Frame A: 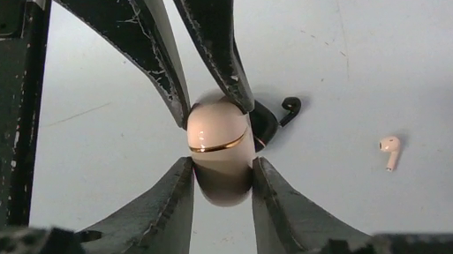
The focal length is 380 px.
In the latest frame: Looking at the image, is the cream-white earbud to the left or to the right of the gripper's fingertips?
right
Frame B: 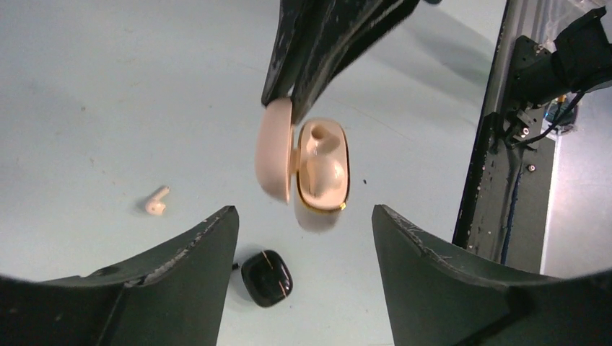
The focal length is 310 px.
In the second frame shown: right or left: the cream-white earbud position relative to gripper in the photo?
left
